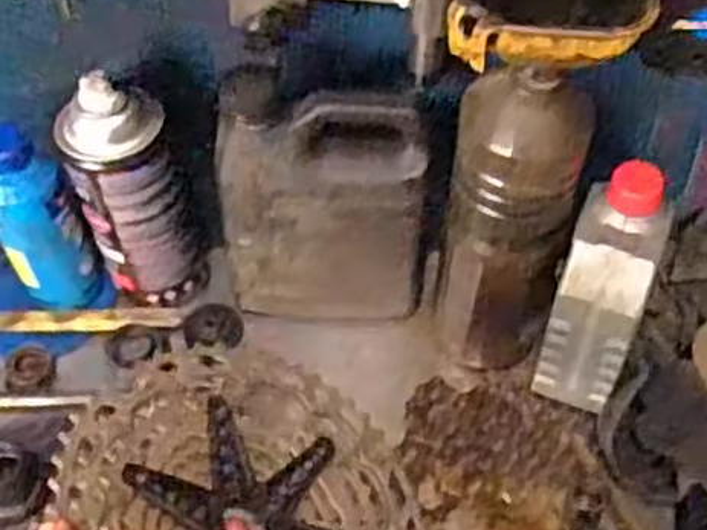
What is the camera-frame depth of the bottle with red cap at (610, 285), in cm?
63.3
